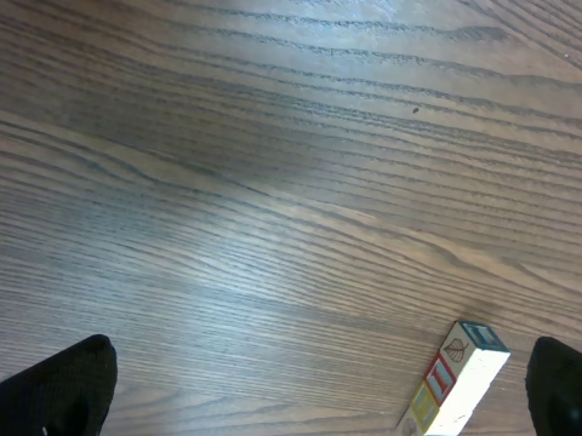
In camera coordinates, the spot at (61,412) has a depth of 0.078m.
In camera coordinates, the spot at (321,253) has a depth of 0.241m.
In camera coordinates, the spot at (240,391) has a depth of 0.285m.
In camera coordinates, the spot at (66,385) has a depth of 0.078m.
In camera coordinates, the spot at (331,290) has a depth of 0.255m.
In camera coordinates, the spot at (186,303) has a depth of 0.244m.
